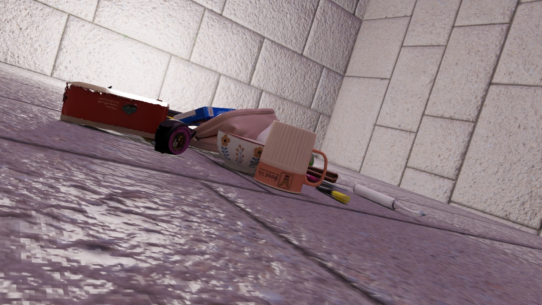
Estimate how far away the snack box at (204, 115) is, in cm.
92.8
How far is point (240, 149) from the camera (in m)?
0.697
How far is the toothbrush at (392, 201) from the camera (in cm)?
93.1
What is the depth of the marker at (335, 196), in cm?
77.5
